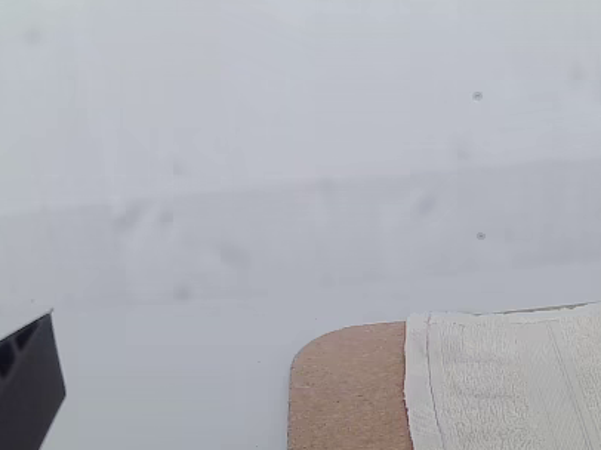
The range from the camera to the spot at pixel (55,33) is 70 centimetres.
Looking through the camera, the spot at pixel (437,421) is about 39 centimetres away.
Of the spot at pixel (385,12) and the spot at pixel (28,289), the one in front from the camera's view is the spot at pixel (385,12).
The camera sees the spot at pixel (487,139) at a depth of 75 centimetres.
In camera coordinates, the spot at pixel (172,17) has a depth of 69 centimetres.
